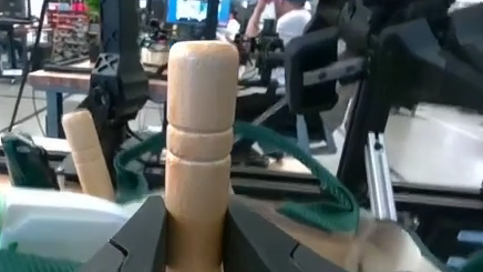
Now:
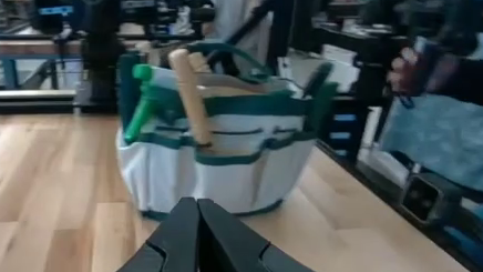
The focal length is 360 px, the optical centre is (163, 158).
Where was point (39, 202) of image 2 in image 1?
out of view
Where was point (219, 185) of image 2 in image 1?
out of view
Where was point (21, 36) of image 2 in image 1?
[73, 68]
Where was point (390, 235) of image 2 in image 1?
out of view
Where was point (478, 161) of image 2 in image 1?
out of view
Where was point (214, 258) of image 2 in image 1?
on the gripper
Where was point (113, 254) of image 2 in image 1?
out of view
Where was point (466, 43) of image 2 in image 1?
out of view
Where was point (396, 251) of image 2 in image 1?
out of view
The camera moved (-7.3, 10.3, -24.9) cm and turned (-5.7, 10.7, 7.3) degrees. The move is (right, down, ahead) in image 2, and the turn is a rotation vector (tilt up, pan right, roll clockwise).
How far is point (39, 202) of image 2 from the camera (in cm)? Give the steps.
In image 1: out of view, so can't triangulate
Estimated depth ≈ 45.1 cm
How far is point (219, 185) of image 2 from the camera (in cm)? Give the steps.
In image 1: out of view, so can't triangulate
Estimated depth ≈ 37.4 cm
